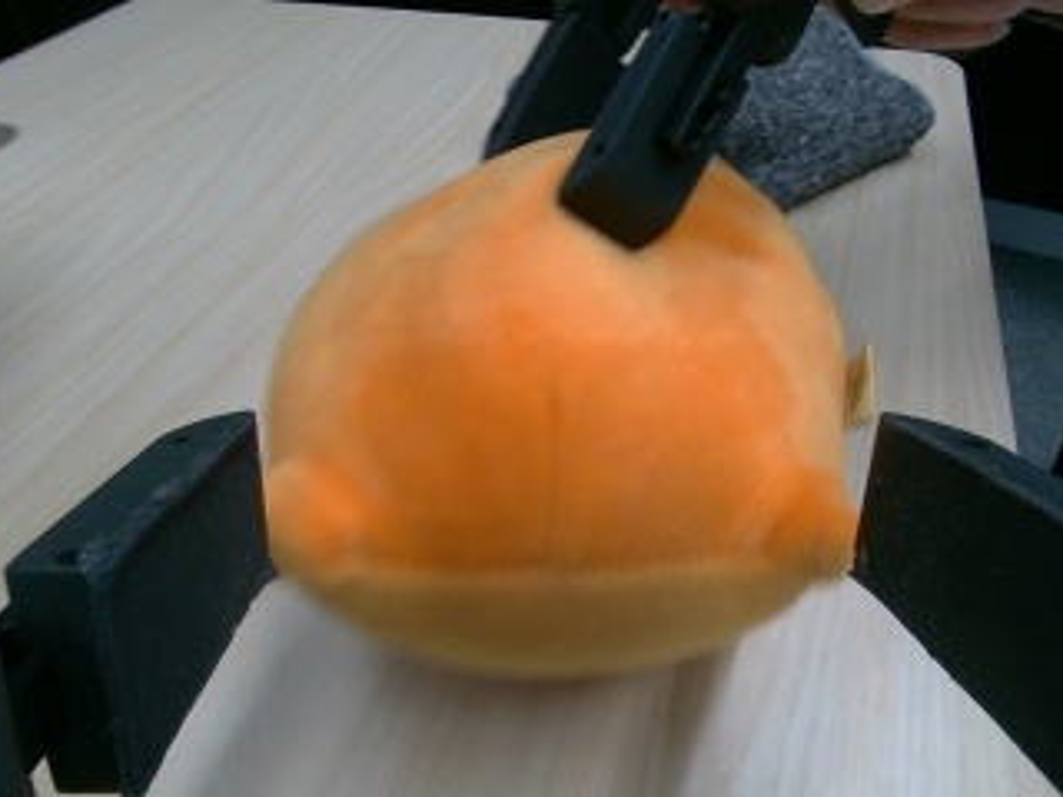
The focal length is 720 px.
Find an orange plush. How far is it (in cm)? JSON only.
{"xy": [553, 489], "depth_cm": 11.9}
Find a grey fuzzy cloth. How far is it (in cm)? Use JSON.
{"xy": [832, 117], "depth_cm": 30.9}
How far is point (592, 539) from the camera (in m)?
0.118
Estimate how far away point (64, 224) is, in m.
0.337
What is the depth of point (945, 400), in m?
0.233
